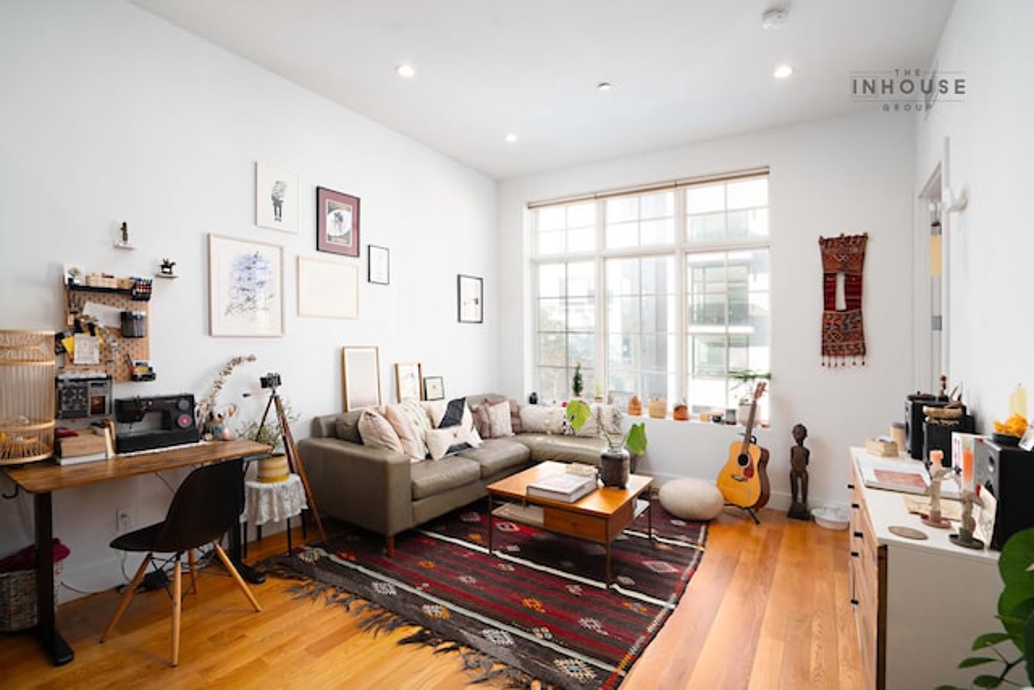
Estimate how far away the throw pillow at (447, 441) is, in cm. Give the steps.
Opposite edges: (426, 445), (465, 432)
Real size ≈ 31.8 cm
Apparent size = sqrt((465 - 426)^2 + (445 - 432)^2) = 41 px
Focal length ≈ 490 px
Distance = focal length * real size / apparent size = 490 * 31.8 / 41 = 380.0 cm
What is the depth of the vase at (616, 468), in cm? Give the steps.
Opposite edges: (614, 448), (614, 488)
Real size ≈ 25.1 cm
Apparent size = 488 - 448 = 40 px
Distance = focal length * real size / apparent size = 490 * 25.1 / 40 = 307.5 cm
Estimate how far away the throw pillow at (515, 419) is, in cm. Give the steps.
Opposite edges: (514, 399), (518, 433)
Real size ≈ 33.9 cm
Apparent size = sqrt((518 - 514)^2 + (433 - 399)^2) = 34 px
Distance = focal length * real size / apparent size = 490 * 33.9 / 34 = 488.6 cm
